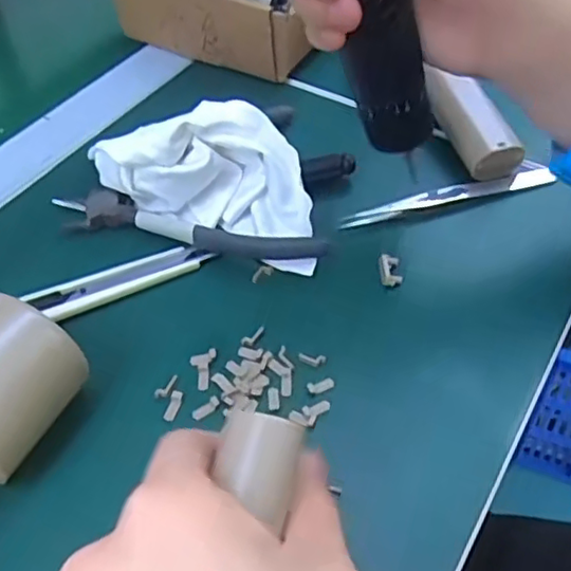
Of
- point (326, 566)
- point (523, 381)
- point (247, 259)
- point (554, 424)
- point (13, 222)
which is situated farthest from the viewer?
point (554, 424)

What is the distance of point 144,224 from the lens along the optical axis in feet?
1.167

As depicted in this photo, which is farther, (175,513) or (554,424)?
(554,424)

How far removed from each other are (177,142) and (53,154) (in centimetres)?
10.8

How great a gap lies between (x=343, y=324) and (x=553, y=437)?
2.295 ft

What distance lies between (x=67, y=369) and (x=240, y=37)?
255mm

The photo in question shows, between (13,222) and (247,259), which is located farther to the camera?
(13,222)

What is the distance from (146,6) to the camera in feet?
1.465

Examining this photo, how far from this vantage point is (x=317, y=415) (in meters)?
0.286

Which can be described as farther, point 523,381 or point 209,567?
point 523,381

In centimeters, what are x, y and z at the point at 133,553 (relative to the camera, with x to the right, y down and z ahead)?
(-3.6, 6.3, 16.2)

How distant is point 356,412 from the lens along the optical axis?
0.947ft

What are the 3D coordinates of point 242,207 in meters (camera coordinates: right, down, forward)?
(-0.023, -0.043, 0.358)

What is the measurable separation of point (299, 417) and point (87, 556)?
130 millimetres

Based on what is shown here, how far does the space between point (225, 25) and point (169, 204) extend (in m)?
0.141

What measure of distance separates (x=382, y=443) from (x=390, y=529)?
1.35 inches

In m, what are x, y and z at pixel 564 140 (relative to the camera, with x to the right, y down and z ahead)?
(0.131, -0.068, 0.298)

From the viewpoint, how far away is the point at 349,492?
10.54 inches

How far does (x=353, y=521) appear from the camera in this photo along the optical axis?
0.857ft

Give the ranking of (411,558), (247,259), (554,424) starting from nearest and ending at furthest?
(411,558) → (247,259) → (554,424)

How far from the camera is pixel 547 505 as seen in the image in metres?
0.994

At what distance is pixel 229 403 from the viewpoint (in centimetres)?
29.3

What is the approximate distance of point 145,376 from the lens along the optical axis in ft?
1.001
